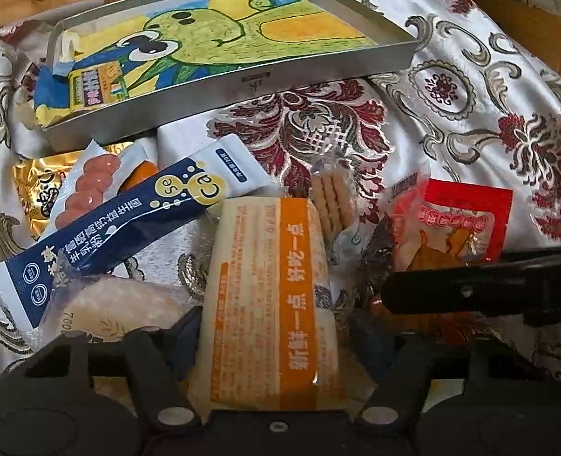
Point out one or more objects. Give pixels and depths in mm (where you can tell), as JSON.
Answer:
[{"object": "navy milk-powder stick", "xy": [125, 232], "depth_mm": 171}, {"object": "red pouch", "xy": [456, 228]}, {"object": "metal tray", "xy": [228, 97], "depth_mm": 256}, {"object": "orange-and-cream snack packet", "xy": [270, 307], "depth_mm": 135}, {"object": "bedspread", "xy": [484, 106], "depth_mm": 286}, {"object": "sausage pack", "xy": [88, 186], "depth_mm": 202}]

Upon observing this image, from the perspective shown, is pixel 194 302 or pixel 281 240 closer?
pixel 281 240

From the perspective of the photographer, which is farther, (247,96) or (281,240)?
(247,96)

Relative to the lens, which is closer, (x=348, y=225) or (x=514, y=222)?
(x=348, y=225)

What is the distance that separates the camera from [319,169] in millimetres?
249

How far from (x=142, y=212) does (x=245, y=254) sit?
0.066 m

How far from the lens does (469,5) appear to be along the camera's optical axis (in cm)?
32.1

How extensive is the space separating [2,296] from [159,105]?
16.7cm

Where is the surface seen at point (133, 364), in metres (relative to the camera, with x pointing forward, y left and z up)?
(0.080, 0.038, -0.036)

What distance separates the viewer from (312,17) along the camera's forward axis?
385 mm

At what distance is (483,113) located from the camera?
11.28 inches

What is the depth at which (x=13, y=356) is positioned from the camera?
132mm

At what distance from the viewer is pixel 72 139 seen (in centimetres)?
21.6

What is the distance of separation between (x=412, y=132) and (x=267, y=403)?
0.251 metres

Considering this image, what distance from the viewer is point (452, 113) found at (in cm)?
31.2

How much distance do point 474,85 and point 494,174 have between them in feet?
0.351

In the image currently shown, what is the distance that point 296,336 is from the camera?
0.126 meters

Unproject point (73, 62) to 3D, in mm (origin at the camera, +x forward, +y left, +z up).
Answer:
(286, 215, 173)
